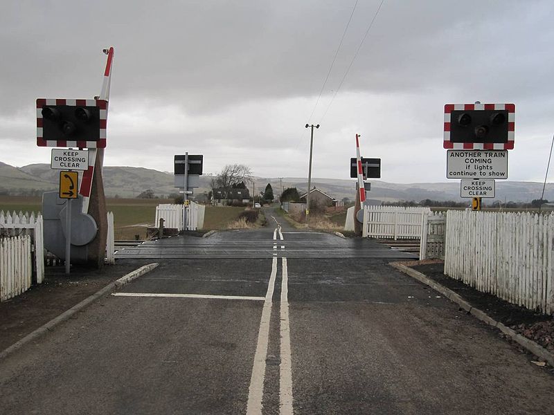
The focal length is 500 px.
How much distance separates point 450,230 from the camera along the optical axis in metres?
10.8

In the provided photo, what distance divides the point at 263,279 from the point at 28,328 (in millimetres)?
5296

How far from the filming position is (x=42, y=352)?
560cm

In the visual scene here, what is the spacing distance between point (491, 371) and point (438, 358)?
577 millimetres

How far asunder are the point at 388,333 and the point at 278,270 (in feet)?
18.9

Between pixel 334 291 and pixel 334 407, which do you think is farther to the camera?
pixel 334 291

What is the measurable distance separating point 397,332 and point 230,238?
16.4 metres

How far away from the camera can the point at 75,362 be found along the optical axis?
530 cm

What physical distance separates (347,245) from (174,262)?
815cm

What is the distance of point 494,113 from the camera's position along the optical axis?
33.9 ft

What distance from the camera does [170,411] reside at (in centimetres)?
410

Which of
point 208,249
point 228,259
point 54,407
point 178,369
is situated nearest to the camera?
point 54,407

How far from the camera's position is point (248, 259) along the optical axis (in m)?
14.3

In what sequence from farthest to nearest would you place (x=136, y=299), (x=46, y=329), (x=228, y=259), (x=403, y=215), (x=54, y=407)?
(x=403, y=215), (x=228, y=259), (x=136, y=299), (x=46, y=329), (x=54, y=407)

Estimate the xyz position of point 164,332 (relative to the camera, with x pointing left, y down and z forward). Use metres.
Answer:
(1.47, 1.63, 6.45)

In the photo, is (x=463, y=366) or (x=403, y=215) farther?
(x=403, y=215)

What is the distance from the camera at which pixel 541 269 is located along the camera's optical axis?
690cm

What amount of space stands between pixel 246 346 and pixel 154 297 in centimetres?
323

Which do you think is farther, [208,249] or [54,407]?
[208,249]

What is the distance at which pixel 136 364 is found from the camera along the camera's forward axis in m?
5.24

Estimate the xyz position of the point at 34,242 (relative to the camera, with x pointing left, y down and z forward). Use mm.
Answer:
(4462, 645, 9133)

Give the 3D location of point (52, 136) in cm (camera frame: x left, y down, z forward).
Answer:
(465, -147, 1027)

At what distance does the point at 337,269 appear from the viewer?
1242 cm
